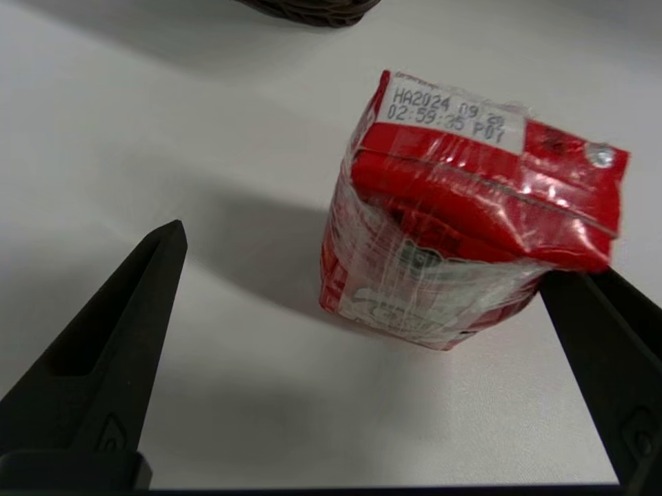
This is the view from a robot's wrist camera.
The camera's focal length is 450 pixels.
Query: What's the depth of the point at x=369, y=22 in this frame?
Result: Somewhere near 203 millimetres.
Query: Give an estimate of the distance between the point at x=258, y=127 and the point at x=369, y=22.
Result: Looks like 73 millimetres.
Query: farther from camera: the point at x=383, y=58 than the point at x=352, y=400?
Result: yep
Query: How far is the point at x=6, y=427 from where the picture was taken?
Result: About 64 millimetres from the camera.
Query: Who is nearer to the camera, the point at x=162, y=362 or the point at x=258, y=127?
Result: The nearer one is the point at x=162, y=362.
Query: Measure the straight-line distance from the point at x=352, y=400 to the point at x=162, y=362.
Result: Close to 67 millimetres.
